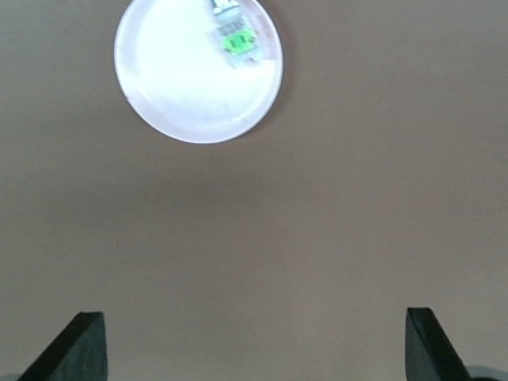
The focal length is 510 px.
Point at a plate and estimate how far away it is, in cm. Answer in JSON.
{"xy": [180, 82], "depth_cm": 57.7}
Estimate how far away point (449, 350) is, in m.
0.12
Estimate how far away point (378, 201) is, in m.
0.59
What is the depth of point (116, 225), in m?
0.63
